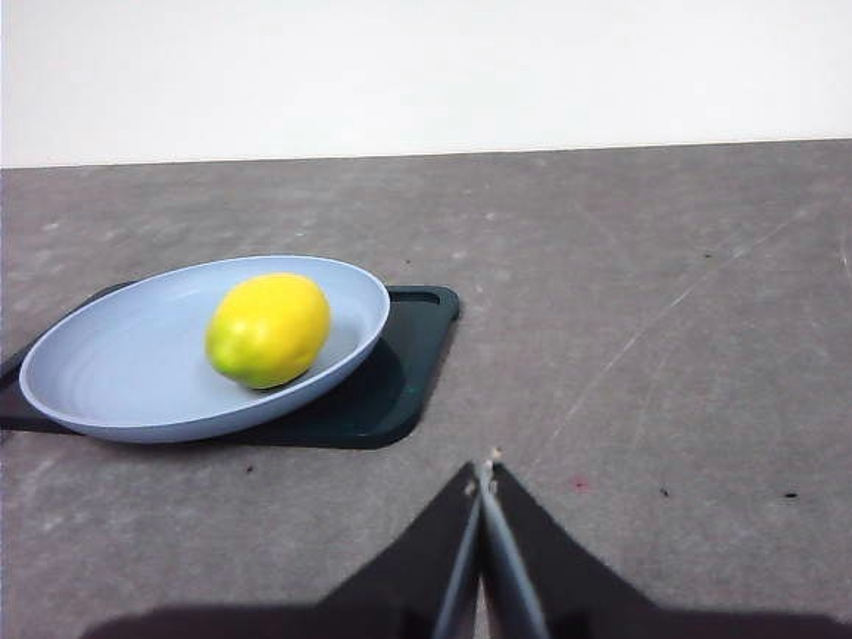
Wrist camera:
### Compared with panning left, does panning the camera right carry more or less chance of the plate at (122, 371) blocking the middle of the view?
Less.

### To move the lemon away from the middle of the image, do I slide it left or right?
Left.

